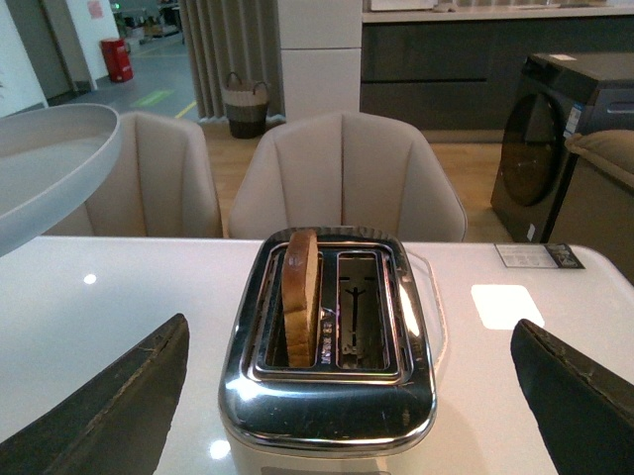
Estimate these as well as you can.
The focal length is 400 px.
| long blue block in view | Nope. |
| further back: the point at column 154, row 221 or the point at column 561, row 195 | The point at column 561, row 195. |
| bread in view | Yep. |
